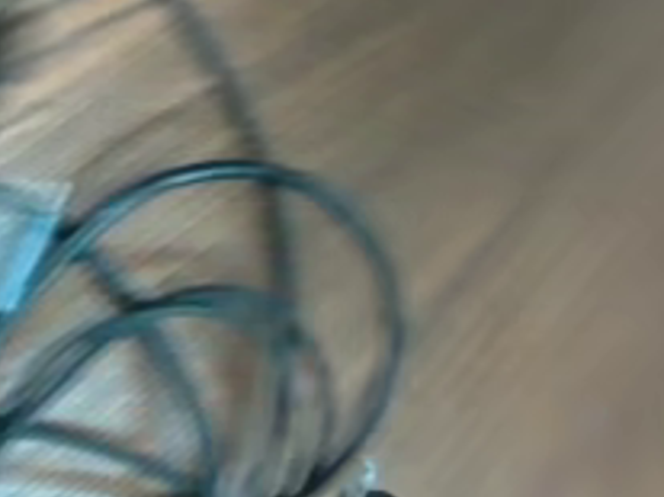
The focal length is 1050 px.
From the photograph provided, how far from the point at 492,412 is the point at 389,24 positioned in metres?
0.136

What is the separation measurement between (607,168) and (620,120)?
1.8 centimetres

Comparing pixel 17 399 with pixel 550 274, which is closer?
pixel 17 399

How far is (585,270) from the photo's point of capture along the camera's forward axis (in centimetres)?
39.1

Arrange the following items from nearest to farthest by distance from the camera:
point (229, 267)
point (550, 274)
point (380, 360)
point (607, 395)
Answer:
point (229, 267) < point (380, 360) < point (550, 274) < point (607, 395)

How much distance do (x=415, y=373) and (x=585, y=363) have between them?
0.272ft

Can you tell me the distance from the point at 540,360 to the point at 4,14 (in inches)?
8.91

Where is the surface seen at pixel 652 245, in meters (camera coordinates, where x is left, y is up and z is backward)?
(-0.114, 0.002, -0.414)

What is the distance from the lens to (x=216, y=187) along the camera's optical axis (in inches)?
11.13

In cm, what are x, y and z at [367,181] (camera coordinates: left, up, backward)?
(-0.9, 2.0, -31.9)

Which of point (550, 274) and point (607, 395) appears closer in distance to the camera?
point (550, 274)

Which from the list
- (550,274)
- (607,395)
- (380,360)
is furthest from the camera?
(607,395)

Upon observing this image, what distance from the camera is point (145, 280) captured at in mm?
272

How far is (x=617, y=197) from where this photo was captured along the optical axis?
1.304 feet

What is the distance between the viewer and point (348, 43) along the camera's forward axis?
306 millimetres

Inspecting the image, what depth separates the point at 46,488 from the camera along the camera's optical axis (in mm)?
262

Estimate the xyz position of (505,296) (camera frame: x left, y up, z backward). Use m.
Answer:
(-0.055, -0.015, -0.365)

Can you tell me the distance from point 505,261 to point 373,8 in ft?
0.330

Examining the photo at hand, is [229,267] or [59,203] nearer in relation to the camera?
[59,203]

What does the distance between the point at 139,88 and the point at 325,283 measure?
0.281 feet

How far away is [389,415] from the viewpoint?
1.110 feet

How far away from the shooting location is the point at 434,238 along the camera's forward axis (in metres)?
0.340

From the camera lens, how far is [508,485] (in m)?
0.380
